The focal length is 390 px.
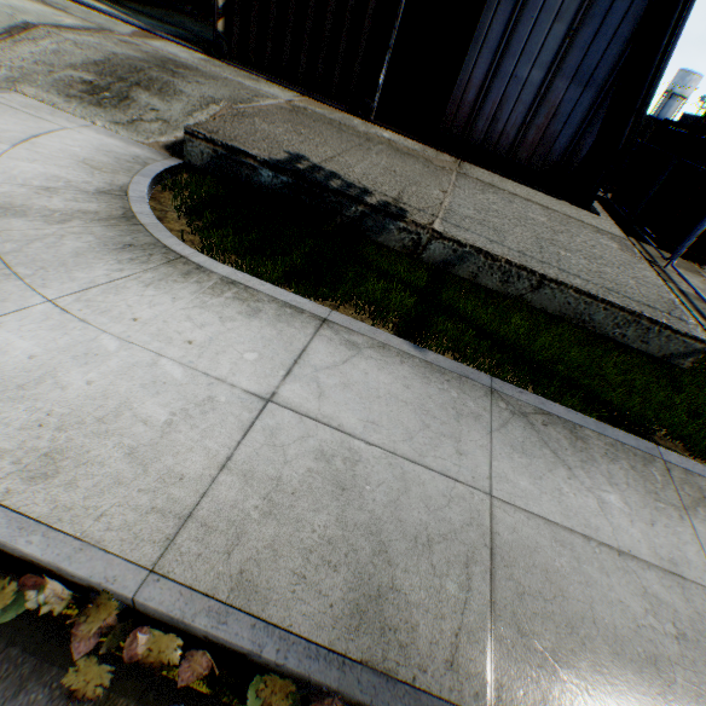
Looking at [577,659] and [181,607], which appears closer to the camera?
[181,607]

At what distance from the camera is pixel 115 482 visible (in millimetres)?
2255

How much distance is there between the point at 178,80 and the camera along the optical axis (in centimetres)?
786

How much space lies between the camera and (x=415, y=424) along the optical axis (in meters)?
3.26

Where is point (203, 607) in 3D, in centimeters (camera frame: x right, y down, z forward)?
(-74, 128, 191)

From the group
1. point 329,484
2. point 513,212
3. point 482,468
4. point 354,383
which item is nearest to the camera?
point 329,484

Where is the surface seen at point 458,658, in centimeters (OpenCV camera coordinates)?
(58, 166, 203)

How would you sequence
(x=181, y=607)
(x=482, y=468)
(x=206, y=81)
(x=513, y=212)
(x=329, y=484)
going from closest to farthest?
1. (x=181, y=607)
2. (x=329, y=484)
3. (x=482, y=468)
4. (x=513, y=212)
5. (x=206, y=81)

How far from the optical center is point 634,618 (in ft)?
8.10

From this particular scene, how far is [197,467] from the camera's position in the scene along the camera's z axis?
246cm

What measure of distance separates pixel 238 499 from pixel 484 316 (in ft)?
13.2

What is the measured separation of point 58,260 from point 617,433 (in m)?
5.70

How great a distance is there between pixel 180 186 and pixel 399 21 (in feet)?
24.8

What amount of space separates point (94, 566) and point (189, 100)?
805cm

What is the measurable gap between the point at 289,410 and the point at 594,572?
2492mm

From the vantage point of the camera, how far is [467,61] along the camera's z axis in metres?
9.42

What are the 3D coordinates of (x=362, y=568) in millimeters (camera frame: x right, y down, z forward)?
(57, 1284, 2253)

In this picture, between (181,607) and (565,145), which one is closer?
(181,607)

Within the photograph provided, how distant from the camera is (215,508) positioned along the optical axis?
7.54 ft

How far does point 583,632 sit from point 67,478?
3.22 meters

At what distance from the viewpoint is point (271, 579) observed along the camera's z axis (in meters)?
2.08

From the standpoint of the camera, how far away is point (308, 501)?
8.16 ft

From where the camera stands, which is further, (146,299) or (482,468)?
(146,299)
